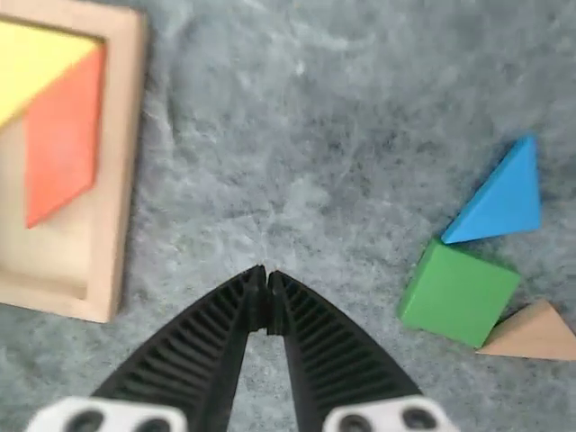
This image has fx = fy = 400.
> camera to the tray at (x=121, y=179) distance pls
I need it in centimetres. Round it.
15cm
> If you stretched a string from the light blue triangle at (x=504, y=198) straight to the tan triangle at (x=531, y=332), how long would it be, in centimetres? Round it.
6cm
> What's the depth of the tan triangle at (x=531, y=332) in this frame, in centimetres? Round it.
17cm
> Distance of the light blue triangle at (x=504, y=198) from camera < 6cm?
nope
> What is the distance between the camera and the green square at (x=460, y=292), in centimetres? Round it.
16cm
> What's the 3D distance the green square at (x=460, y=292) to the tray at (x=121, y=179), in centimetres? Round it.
14cm
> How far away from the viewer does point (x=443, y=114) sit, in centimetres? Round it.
15cm
